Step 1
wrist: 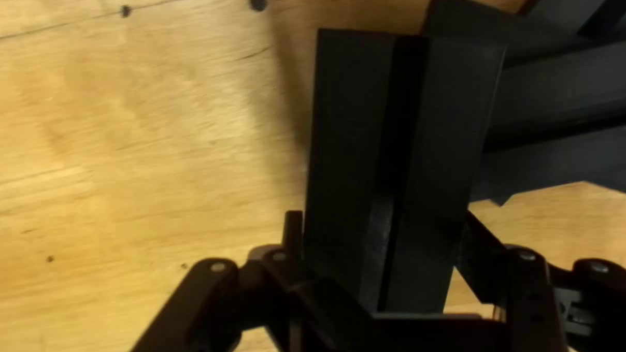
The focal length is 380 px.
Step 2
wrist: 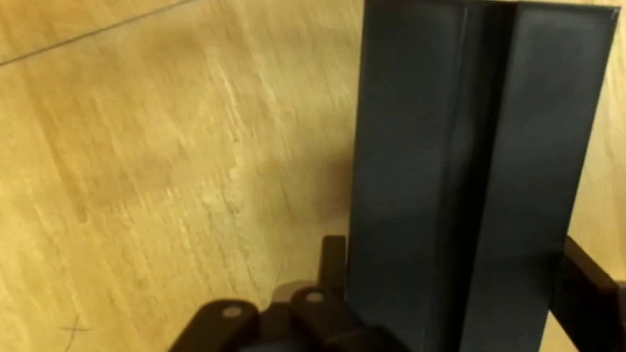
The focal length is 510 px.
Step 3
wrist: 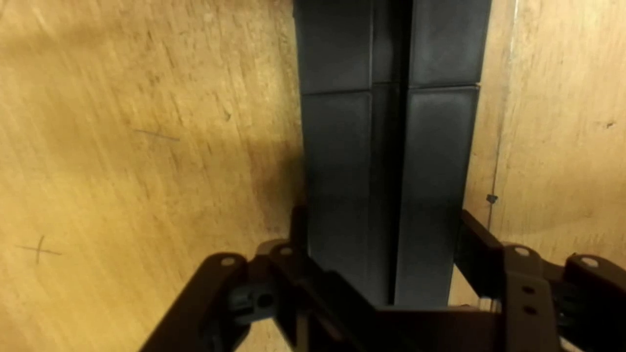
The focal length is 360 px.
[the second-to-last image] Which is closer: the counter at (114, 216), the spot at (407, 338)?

The spot at (407, 338)

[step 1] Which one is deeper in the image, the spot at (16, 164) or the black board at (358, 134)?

The spot at (16, 164)

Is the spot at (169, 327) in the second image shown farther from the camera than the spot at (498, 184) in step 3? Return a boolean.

True

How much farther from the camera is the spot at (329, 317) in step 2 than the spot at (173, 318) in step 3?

2.3 centimeters

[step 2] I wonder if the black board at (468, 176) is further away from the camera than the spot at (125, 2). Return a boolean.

False

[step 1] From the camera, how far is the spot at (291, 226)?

14.4 centimeters

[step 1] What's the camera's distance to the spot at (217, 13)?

19.4 centimeters

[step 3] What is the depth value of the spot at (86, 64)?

13.3 centimeters

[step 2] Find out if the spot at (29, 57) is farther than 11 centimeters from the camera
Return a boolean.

True

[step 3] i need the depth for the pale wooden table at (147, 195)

15.7 centimeters

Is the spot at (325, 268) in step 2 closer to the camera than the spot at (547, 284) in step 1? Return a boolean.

False

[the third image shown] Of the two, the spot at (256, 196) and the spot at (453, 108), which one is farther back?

The spot at (256, 196)

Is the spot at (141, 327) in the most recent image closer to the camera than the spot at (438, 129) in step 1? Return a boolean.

False

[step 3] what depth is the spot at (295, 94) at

13.9 centimeters

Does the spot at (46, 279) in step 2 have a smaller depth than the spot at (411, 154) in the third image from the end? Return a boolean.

False

